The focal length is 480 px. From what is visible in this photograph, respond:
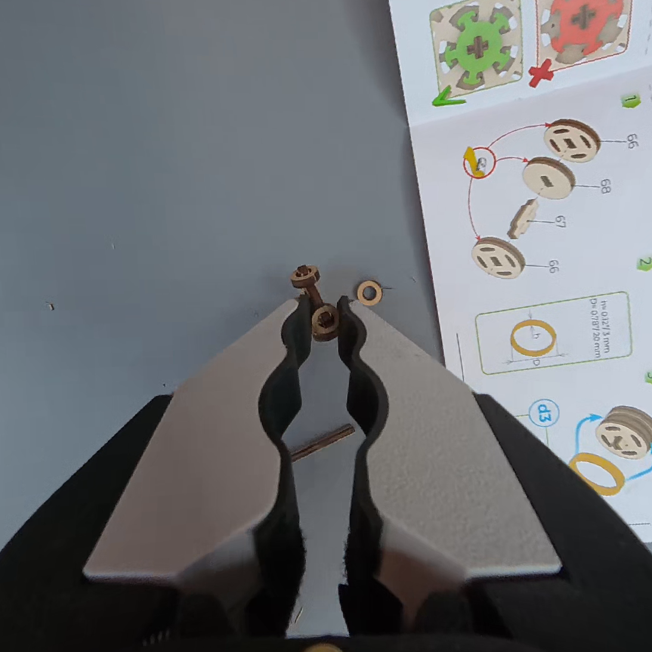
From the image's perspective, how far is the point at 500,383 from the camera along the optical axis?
166 millimetres

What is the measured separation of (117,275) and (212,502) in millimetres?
143

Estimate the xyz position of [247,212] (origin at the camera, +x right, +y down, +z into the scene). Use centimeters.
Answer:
(-2.9, -4.1, 17.8)

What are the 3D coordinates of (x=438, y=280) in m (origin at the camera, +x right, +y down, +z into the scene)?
(0.038, -0.015, 0.163)

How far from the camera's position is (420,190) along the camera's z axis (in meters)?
0.160

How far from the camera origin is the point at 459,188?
0.515 ft

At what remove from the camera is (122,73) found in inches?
7.11

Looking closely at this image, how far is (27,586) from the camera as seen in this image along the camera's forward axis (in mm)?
62

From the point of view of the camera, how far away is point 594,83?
149 mm

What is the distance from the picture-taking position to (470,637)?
0.171 feet

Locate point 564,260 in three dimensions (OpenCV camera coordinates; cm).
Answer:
(7.7, -2.1, 15.5)

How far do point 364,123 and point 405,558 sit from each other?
5.58 inches

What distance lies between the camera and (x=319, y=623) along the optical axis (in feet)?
0.629

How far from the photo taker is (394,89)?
162 mm
